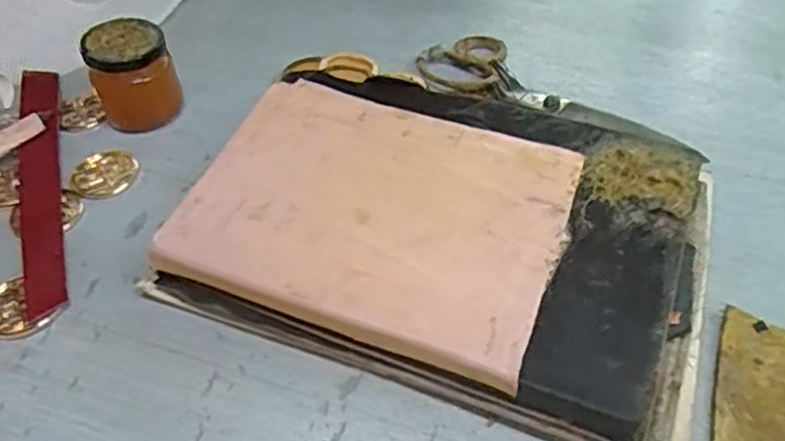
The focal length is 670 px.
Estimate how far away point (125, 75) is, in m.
0.487
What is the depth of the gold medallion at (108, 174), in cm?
49.1
